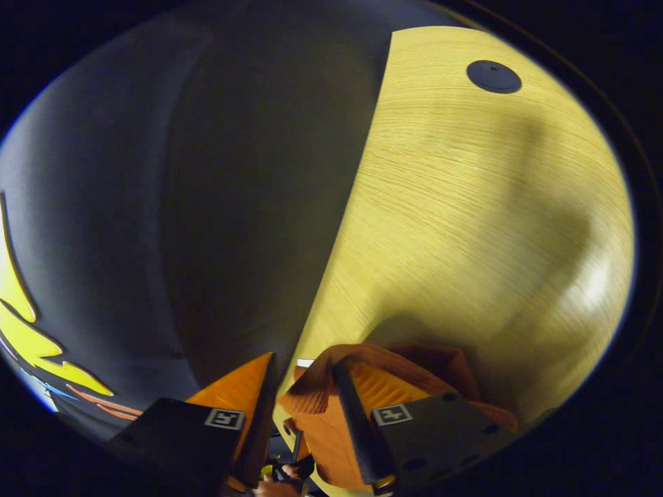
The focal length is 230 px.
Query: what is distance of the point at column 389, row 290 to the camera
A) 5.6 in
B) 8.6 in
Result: B
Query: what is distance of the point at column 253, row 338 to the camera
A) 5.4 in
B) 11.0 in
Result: B
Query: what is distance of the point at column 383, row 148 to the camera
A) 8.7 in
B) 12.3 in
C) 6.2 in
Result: A
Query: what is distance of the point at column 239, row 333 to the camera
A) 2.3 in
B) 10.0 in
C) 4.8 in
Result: B
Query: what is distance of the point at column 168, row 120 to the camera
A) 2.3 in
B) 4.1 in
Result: B
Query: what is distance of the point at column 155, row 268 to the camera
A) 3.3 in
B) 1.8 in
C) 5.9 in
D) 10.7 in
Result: C
